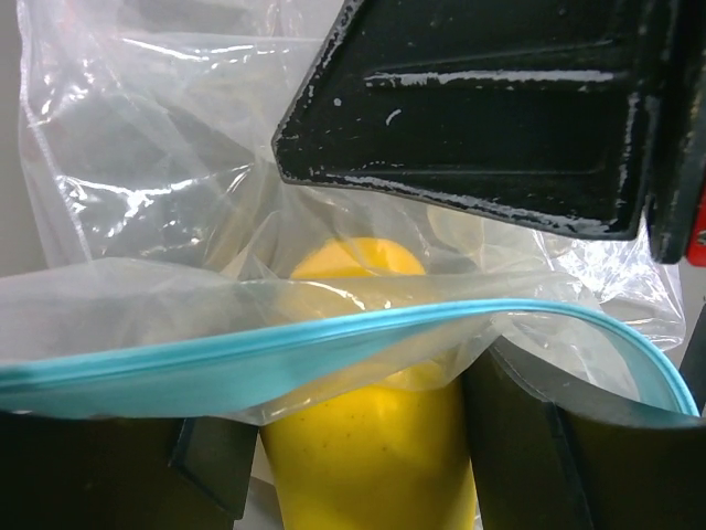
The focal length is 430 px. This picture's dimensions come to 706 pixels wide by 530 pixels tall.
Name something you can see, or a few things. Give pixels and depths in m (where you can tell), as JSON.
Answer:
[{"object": "yellow fruit", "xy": [370, 464], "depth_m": 0.107}, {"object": "teal zip strip", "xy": [276, 347]}]

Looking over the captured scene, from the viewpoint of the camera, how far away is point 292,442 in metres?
0.112

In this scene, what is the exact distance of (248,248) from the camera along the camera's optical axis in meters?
0.161

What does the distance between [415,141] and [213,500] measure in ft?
0.283

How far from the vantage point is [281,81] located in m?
0.185

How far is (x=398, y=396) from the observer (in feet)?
0.362

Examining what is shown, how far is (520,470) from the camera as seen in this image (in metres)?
0.085

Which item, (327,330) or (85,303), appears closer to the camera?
(327,330)

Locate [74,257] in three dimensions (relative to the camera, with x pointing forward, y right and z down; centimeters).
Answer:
(14.8, -9.8, -0.3)

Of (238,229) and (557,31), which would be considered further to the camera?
(238,229)

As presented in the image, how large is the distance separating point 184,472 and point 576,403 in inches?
2.75

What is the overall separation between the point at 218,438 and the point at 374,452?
1.49 inches

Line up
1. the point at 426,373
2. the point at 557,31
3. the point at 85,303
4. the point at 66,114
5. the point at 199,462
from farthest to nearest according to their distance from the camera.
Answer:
the point at 66,114
the point at 85,303
the point at 426,373
the point at 199,462
the point at 557,31

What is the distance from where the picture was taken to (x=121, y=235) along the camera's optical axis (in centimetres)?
15.3

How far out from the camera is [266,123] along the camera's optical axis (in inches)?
7.01

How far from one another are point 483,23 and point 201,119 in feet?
0.441

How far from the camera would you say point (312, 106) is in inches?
3.63

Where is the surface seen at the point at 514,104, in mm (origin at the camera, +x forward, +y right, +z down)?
(68, 25, -26)
